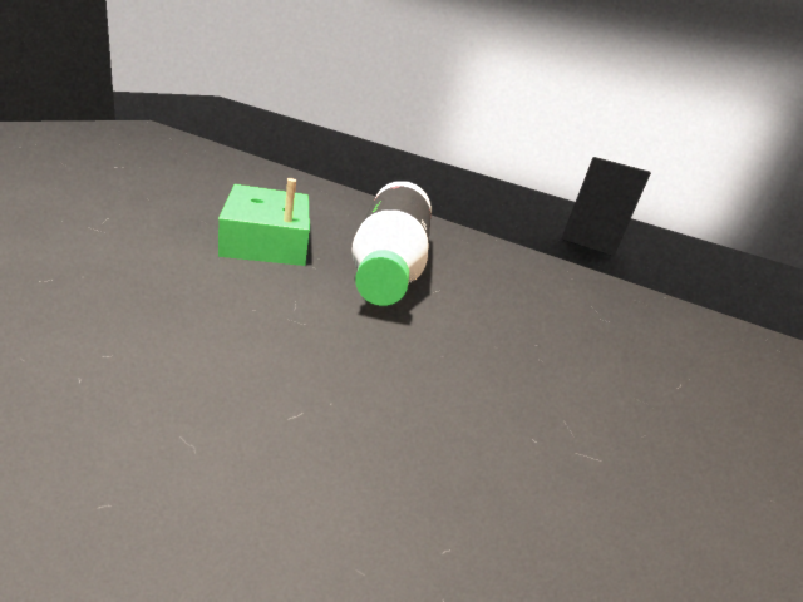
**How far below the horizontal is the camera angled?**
~27°.

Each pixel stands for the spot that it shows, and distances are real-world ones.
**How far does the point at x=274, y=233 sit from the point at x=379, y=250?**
~82 millimeters.

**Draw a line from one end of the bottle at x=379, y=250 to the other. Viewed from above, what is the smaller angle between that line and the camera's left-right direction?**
~85°.

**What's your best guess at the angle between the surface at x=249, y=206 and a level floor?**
~2°.

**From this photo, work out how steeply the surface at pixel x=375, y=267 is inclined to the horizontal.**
~90°.

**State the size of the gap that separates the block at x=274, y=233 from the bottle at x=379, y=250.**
~31 millimeters.

